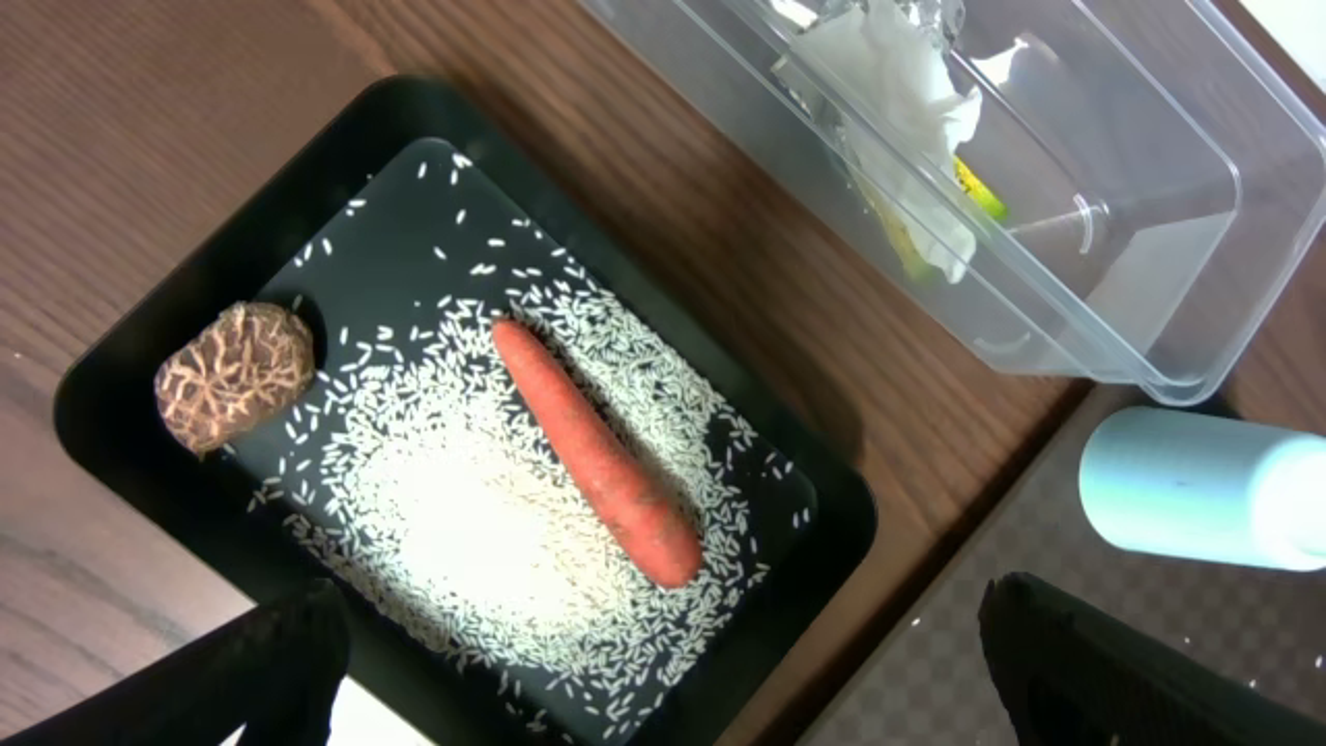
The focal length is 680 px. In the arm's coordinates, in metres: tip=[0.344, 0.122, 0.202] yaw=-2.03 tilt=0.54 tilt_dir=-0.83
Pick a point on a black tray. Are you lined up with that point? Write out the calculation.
Black tray: at (187, 494)
Where the gripper would land: (566, 472)
Offset right in the image ~ -0.149 m
Offset up in the image ~ -0.009 m
Image right, in the arm's axes = (cos(yaw), sin(yaw)) = (cos(-2.03), sin(-2.03)) = (-0.443, -0.896)
Image up, in the arm's axes = (-sin(yaw), cos(yaw)) = (0.896, -0.443)
Move = offset right * image right + offset up * image up = -0.149 * (-0.443, -0.896) + (-0.009) * (0.896, -0.443) = (0.058, 0.137) m
Goal = tip + move = (0.344, 0.122) + (0.058, 0.137) = (0.402, 0.259) m
Length of the move = sqrt(0.058**2 + 0.137**2) = 0.149 m
Lined up (within 0.02 m)? 0.149 >= 0.02, so no
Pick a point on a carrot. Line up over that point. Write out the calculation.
Carrot: at (632, 506)
Where the gripper would land: (566, 472)
Offset right in the image ~ 0.026 m
Offset up in the image ~ -0.013 m
Image right, in the arm's axes = (cos(yaw), sin(yaw)) = (cos(-2.03), sin(-2.03)) = (-0.443, -0.896)
Image up, in the arm's axes = (-sin(yaw), cos(yaw)) = (0.896, -0.443)
Move = offset right * image right + offset up * image up = 0.026 * (-0.443, -0.896) + (-0.013) * (0.896, -0.443) = (-0.023, -0.018) m
Goal = tip + move = (0.344, 0.122) + (-0.023, -0.018) = (0.321, 0.104) m
Length of the move = sqrt((-0.023)**2 + (-0.018)**2) = 0.029 m
Lined up already (within 0.02 m)? 0.029 >= 0.02, so no
